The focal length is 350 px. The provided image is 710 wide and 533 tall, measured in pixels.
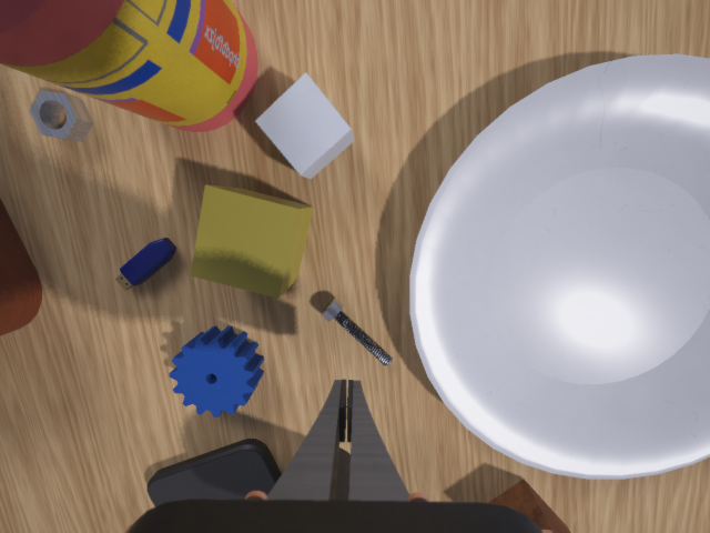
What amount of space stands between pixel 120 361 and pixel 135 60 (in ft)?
0.522

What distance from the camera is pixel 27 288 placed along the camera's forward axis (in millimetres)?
176

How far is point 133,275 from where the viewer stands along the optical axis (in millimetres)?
172

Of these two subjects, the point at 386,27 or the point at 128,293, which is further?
the point at 128,293

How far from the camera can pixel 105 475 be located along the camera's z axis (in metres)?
0.205

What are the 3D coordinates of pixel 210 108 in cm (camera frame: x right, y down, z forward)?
(-5.9, -6.4, 14.2)

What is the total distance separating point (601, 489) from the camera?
192 millimetres

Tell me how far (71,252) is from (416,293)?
17.6 centimetres

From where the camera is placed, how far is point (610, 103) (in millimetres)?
142

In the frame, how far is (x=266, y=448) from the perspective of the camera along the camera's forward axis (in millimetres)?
193

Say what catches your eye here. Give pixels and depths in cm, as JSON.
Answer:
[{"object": "plug", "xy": [145, 263], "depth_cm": 17.0}, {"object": "gear", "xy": [219, 362], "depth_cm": 16.8}, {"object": "bolt", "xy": [354, 330], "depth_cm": 17.3}, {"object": "cube", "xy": [250, 240], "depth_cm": 13.7}, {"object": "nut", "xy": [51, 113], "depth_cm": 16.3}, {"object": "block", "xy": [305, 128], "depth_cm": 13.8}]

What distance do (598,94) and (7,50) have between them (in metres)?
0.186

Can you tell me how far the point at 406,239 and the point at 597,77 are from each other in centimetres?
9.9

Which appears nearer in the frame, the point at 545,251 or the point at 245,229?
the point at 245,229

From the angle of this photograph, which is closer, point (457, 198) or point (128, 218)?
point (457, 198)

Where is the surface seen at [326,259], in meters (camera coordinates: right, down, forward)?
(-0.014, -0.004, 0.175)

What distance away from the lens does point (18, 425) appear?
0.201 m

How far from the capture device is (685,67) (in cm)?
13.4
